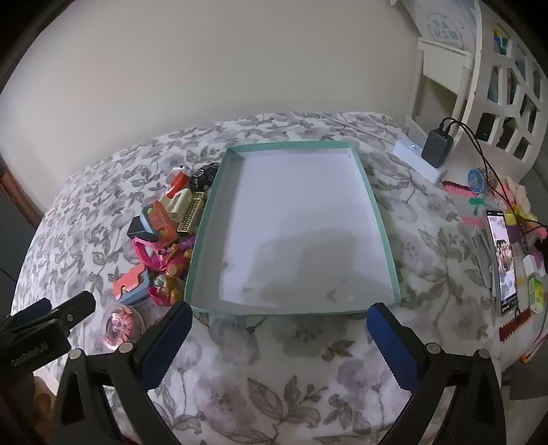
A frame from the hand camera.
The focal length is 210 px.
distance from the point at column 263, row 319 to the empty teal-rimmed tray at column 380, row 227, in cm? Round it.
Straight line: 18 centimetres.
Where along the depth axis is the empty teal-rimmed tray at column 380, row 227, counting from the camera, in cm? Round it.
The depth is 25 centimetres.
How far off is the point at column 284, row 359 from the point at column 172, row 290, in cm? Round it.
Straight line: 15 centimetres.
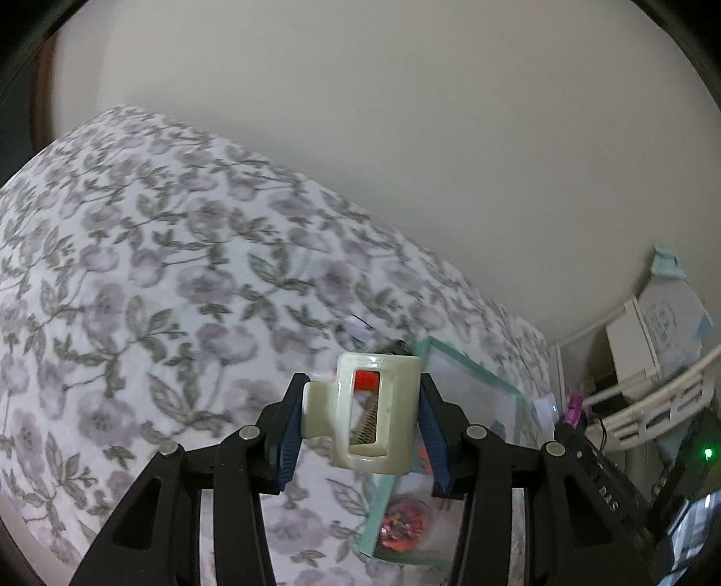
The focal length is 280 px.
distance from the floral cover at column 134, row 289 to the point at column 400, row 387, in cm? Round it.
Straight line: 31 centimetres.
Where along the depth axis is the floral cover at column 134, row 289, counting from the camera, in cm? Round it.
The depth is 24 centimetres.
How far off is the point at column 361, row 384 from the point at column 517, row 515, in cm? Round it.
Straight line: 47 centimetres.
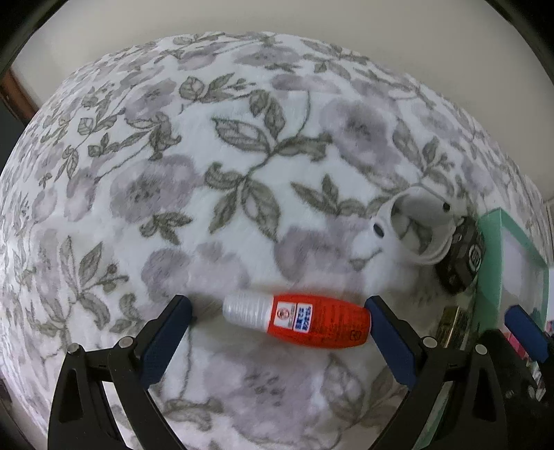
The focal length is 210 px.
distance from the orange bottle at column 312, row 320 to the floral blanket at column 242, row 156, in cm? Round it.
Straight line: 11 centimetres.
Where along the depth axis is the floral blanket at column 242, row 156, counting from the camera, in cm? Round it.
The depth is 14 centimetres.
How far off is the point at column 130, row 173 from the point at column 205, row 280, in cm? Round it.
Straight line: 11 centimetres.
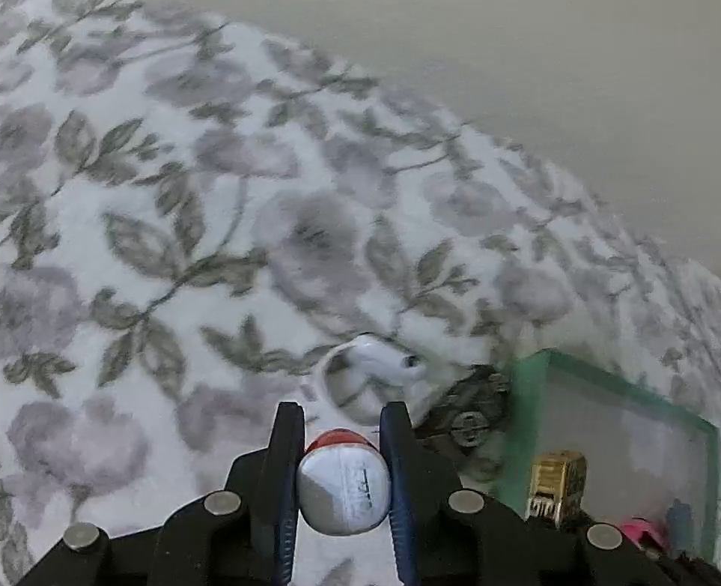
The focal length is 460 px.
distance from the small red bottle at column 343, row 492 to the point at column 516, row 357, in cm? Round it.
Straight line: 22 centimetres.
Where along the depth axis is the point at column 379, row 124, counting from the camera, in cm? Round it.
The depth is 33 centimetres.
How far off is the point at column 315, row 365 from the point at column 155, row 203, in cm? Round it.
Straight line: 13 centimetres.
